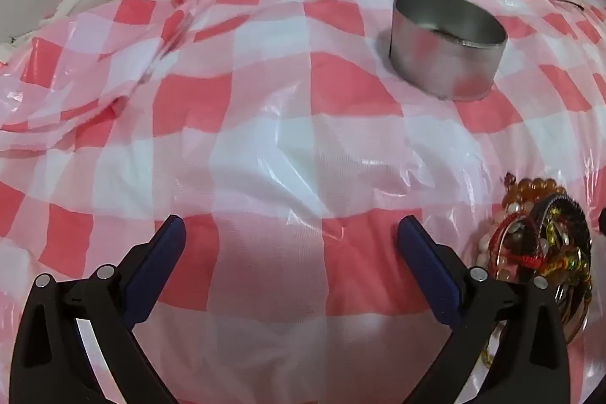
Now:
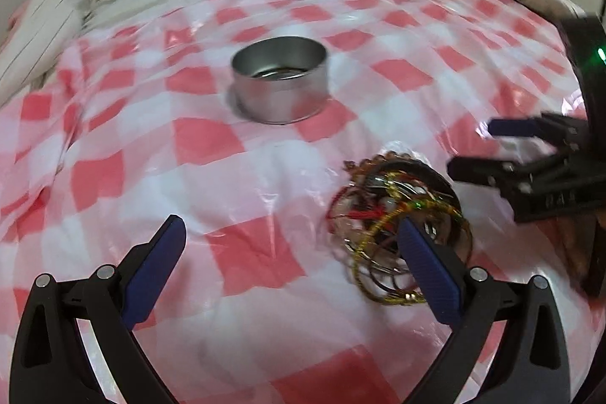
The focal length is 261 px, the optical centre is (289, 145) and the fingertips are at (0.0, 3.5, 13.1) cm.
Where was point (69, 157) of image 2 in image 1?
[161, 67]
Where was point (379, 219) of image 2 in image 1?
[540, 270]
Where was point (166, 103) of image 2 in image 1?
[303, 29]
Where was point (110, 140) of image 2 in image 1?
[219, 57]
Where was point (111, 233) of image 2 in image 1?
[192, 177]
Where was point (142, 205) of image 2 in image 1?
[247, 154]
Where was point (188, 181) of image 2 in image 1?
[320, 138]
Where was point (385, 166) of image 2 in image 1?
[555, 201]
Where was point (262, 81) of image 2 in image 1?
[433, 36]
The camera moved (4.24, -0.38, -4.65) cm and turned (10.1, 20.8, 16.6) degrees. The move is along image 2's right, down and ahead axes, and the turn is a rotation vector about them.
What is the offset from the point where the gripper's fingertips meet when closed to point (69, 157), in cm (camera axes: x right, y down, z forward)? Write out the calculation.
Same point in image 1: (161, 67)
Lens distortion: too large to triangulate
Estimated depth ≈ 19.0 cm
Right of the camera ≈ -21.9 cm
Down from the camera ≈ 1.2 cm
Offset = (right, down, depth) − fingertips = (-21.9, 1.2, 19.0) − (0.0, 3.5, 13.1) = (-21.9, -2.3, 5.9) cm
Between the fingers? no
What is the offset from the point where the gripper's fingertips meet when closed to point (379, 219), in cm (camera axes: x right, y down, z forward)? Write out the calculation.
Same point in image 1: (540, 270)
Lens distortion: too large to triangulate
Estimated depth ≈ 13.8 cm
Right of the camera ≈ 5.1 cm
Down from the camera ≈ 4.2 cm
Offset = (right, down, depth) − fingertips = (5.1, 4.2, 13.8) − (0.0, 3.5, 13.1) = (5.1, 0.7, 0.7) cm
Between the fingers? no
